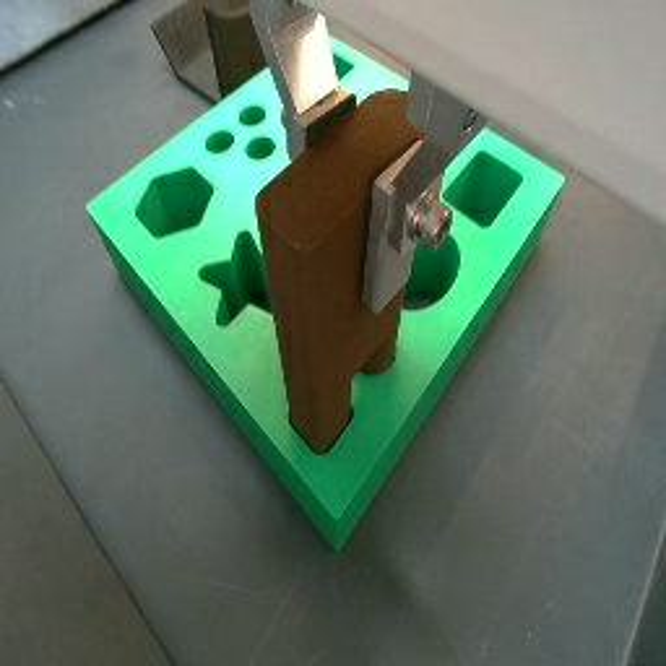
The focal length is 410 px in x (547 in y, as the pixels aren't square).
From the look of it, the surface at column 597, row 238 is 0.322 meters from the camera.
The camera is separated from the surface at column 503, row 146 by 0.293 meters.
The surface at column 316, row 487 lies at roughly 0.192 meters from the camera.
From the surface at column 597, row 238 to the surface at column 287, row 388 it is 0.285 meters.
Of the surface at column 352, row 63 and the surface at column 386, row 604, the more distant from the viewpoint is the surface at column 352, row 63.
